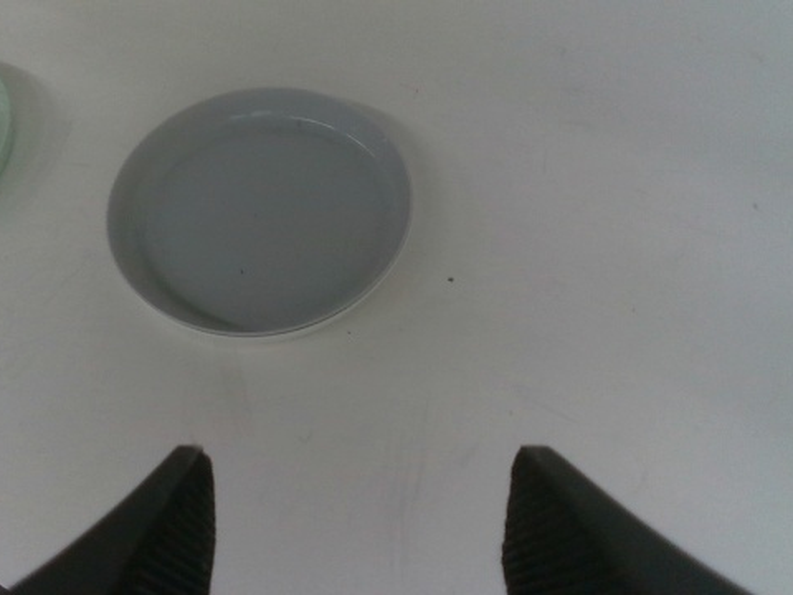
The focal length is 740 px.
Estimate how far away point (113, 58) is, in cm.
56.7
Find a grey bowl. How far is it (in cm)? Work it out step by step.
Pixel: (260, 212)
Opposite edges: (109, 212), (410, 212)
Apparent size = 410 - 109 = 301 px
Real size: about 18.3 cm
Distance = focal length * real size / apparent size = 740 * 18.3 / 301 = 45.0 cm
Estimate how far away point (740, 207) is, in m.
0.44
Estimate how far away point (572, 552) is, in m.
0.09
